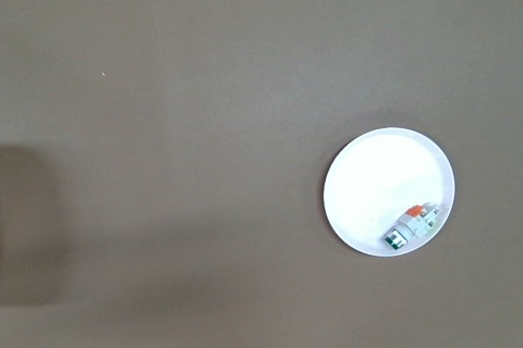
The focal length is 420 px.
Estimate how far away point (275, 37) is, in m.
0.589
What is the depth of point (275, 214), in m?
0.633
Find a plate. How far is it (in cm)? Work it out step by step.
Pixel: (392, 170)
Edges: (324, 191), (454, 191)
Size in the image = 454 − 324 = 130 px
Physical size ≈ 18.6 cm
Distance = focal length × physical size ÷ size in the image = 420 × 18.6 ÷ 130 = 60.1 cm
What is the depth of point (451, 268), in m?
0.633
